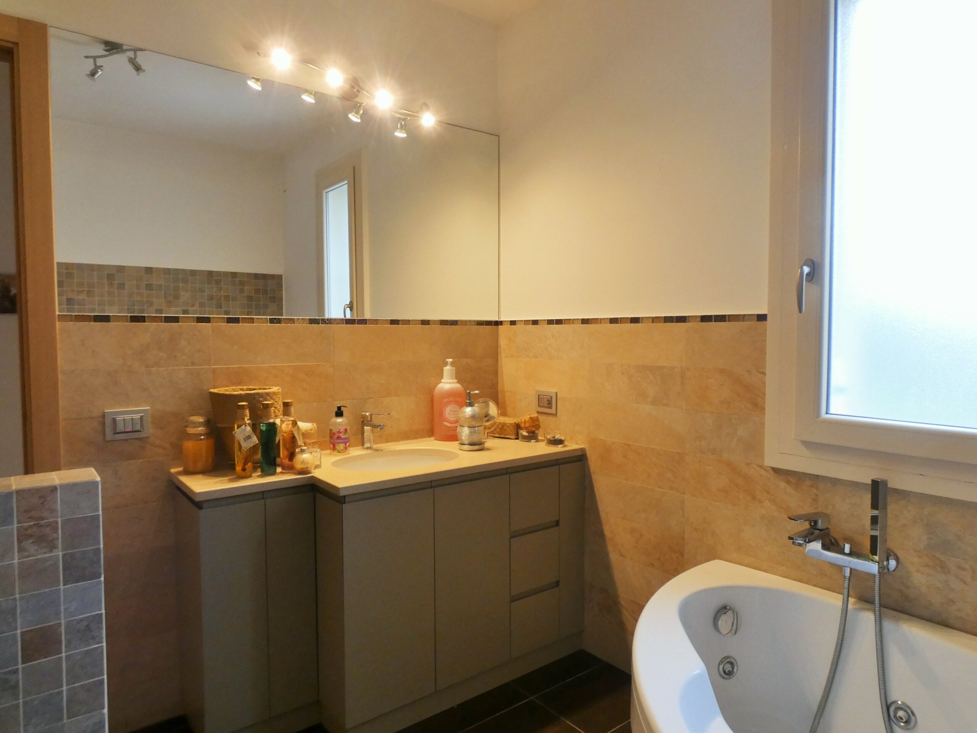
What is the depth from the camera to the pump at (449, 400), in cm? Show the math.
Edge pixels: (449, 358), (449, 441)
True size across the line of sight: about 36.3 cm
Size in the image = 441 - 358 = 83 px
Focal length: about 560 px
Distance = focal length * true size / size in the image = 560 * 36.3 / 83 = 244.9 cm
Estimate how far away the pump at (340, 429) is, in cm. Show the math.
Edge pixels: (338, 405), (340, 453)
True size across the line of sight: about 19.2 cm
Size in the image = sqrt((340 - 338)^2 + (453 - 405)^2) = 48 px
Distance = focal length * true size / size in the image = 560 * 19.2 / 48 = 224.0 cm
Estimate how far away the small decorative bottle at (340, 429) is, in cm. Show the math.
Edge pixels: (338, 405), (340, 453)
True size across the line of sight: about 19.1 cm
Size in the image = sqrt((340 - 338)^2 + (453 - 405)^2) = 48 px
Distance = focal length * true size / size in the image = 560 * 19.1 / 48 = 222.8 cm
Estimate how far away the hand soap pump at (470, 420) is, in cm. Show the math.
Edge pixels: (470, 390), (470, 450)
True size across the line of sight: about 24.4 cm
Size in the image = 450 - 390 = 60 px
Distance = focal length * true size / size in the image = 560 * 24.4 / 60 = 227.7 cm
